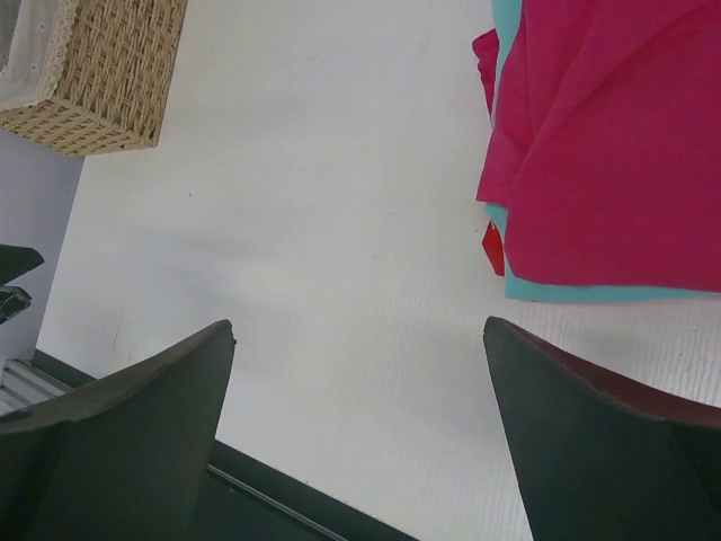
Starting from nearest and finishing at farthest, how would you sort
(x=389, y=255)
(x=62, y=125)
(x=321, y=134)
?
(x=389, y=255), (x=321, y=134), (x=62, y=125)

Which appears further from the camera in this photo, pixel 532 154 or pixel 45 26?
pixel 45 26

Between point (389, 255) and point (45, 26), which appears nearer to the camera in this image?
point (389, 255)

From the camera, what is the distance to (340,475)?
39.9 cm

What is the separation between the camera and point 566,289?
0.932 ft

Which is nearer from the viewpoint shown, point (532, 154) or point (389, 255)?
point (532, 154)

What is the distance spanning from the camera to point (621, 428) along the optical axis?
72 millimetres

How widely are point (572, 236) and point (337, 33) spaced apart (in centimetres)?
37.2

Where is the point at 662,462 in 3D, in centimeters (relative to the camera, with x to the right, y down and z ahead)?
(4.3, 2.6, 6.2)

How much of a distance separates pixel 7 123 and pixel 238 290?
1.494ft

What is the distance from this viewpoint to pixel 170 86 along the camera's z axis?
2.082ft

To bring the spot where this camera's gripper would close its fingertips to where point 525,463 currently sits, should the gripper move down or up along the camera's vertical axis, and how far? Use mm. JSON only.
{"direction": "down", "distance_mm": 31}

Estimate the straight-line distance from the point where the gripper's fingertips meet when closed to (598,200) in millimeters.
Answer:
176

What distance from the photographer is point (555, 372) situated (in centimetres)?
9.5

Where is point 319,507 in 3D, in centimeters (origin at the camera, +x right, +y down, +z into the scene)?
(-4.0, 21.5, 40.6)

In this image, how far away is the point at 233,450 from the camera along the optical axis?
0.466 m

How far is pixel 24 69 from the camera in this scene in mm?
486

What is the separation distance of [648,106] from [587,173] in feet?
0.148

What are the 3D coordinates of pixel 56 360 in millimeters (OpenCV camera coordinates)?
(-470, 129, 670)

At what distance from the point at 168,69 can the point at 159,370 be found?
66.5cm

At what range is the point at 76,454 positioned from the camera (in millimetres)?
68

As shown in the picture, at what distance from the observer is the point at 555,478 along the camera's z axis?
0.315 feet

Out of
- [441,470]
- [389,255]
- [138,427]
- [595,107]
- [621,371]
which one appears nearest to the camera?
[138,427]

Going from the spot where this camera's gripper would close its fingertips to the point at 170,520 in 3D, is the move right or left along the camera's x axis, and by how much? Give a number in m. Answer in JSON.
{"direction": "left", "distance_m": 0.042}

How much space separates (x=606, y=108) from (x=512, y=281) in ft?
0.390

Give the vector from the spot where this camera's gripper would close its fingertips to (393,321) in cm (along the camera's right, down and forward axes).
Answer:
(3.0, 2.3, 24.8)

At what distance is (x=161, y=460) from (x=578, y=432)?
3.46 inches
